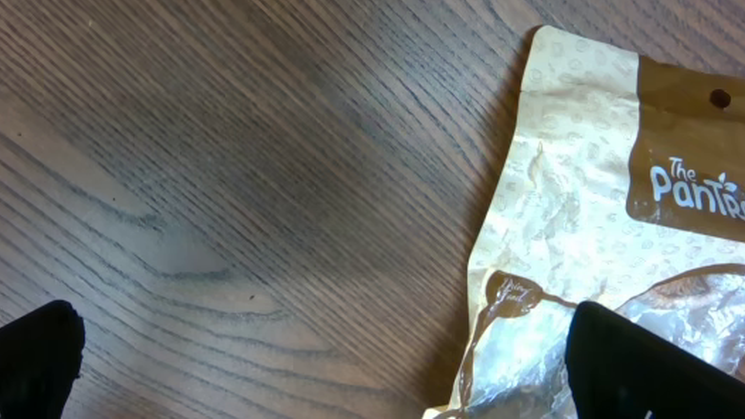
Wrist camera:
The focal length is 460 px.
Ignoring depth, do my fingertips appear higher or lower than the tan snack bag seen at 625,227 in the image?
lower
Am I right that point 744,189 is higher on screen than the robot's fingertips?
yep
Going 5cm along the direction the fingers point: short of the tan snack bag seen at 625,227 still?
yep
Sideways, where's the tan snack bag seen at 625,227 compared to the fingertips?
right 5in
